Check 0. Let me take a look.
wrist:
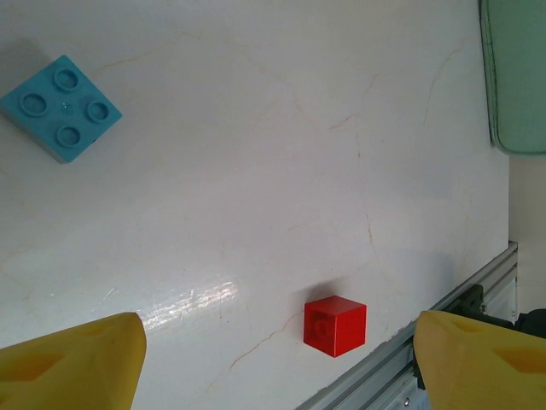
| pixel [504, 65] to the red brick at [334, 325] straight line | 17.9 inches. |
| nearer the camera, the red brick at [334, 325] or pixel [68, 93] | Pixel [68, 93]. |
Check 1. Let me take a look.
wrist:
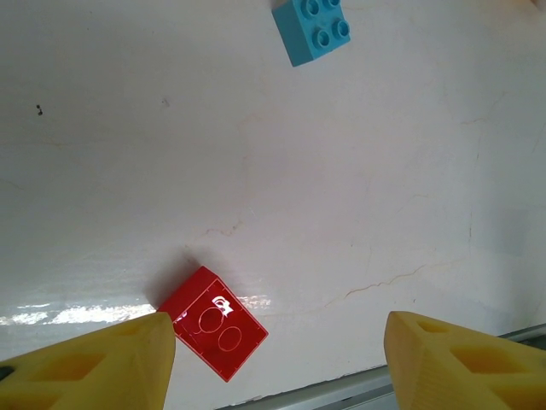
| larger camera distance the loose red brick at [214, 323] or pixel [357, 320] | Pixel [357, 320]. |
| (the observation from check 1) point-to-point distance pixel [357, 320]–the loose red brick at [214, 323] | 5.3 inches. |
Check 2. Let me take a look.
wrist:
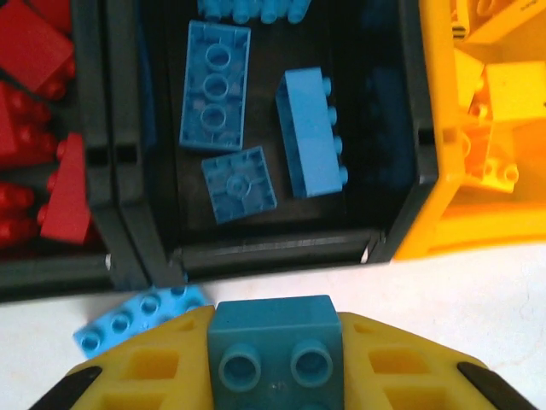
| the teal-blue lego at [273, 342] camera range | 2.8 inches. |
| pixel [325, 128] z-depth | 6.7 inches. |
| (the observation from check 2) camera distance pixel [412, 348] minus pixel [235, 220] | -4.8 inches. |
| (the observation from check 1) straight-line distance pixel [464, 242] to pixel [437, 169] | 3.6 inches. |
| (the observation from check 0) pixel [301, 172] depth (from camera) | 10.0 inches. |
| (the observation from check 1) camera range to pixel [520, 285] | 16.3 inches. |
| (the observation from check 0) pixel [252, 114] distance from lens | 8.7 inches. |
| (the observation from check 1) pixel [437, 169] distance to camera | 11.3 inches. |
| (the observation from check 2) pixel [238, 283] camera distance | 7.7 inches. |
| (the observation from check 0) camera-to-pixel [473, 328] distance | 3.1 inches. |
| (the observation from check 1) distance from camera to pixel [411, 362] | 3.0 inches. |
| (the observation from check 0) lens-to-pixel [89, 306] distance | 6.4 inches. |
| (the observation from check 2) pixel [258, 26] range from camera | 7.8 inches. |
